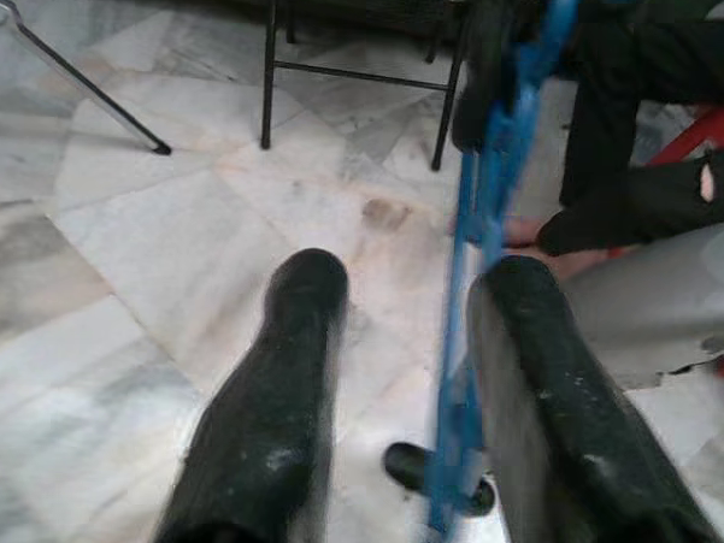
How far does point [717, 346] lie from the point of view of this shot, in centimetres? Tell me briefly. The camera is separated from point [717, 346] by 29.7 centimetres.
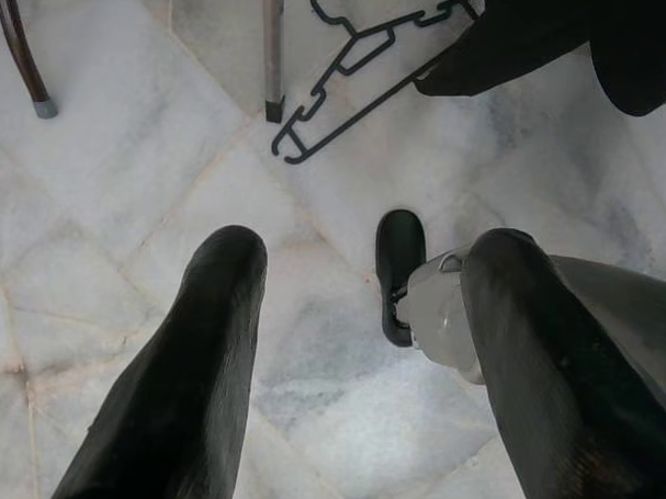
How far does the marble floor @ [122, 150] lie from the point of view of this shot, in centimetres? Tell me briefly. The camera is separated from the marble floor @ [122, 150] by 61.8 centimetres.
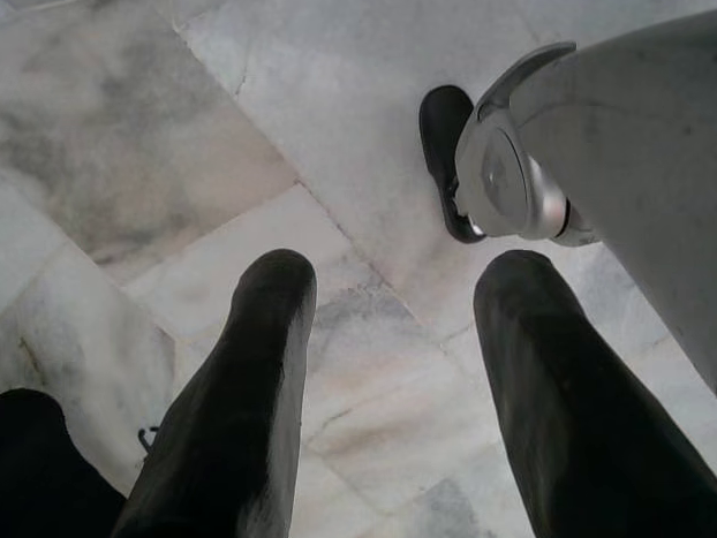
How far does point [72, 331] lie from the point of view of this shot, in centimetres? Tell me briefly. The camera is separated from point [72, 331] by 68.1 centimetres.
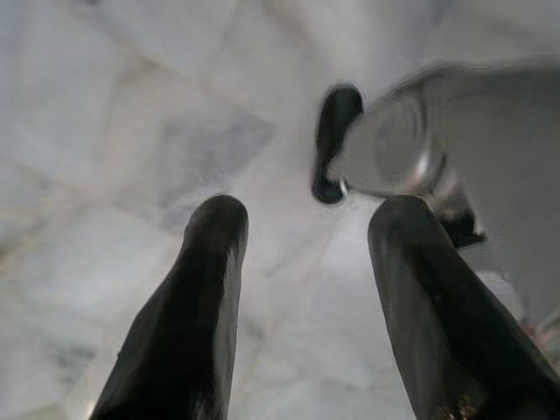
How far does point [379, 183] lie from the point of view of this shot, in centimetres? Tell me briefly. The camera is separated from point [379, 183] by 26.5 centimetres.
